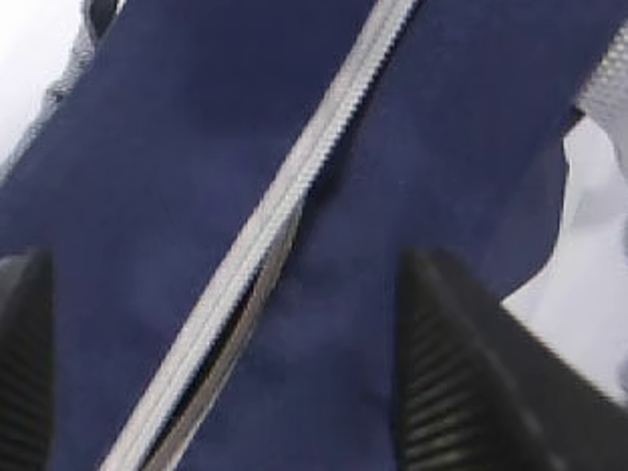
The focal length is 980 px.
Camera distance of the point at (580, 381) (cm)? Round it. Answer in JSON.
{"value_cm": 9}
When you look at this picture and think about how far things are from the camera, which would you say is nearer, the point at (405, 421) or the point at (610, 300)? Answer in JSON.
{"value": "point at (405, 421)"}
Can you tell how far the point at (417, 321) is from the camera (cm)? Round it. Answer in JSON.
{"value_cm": 11}
